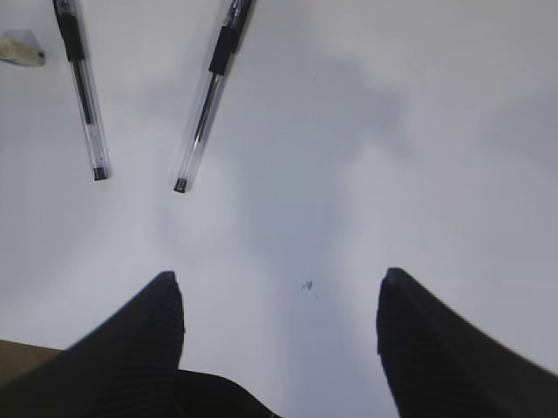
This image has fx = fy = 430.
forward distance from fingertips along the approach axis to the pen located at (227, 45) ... 19.0 cm.
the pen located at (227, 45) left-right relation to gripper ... Left.
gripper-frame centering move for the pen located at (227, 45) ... Left: 2.7 cm, up: 4.5 cm.
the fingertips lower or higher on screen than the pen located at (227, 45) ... Lower.
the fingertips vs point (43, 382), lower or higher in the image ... Higher.
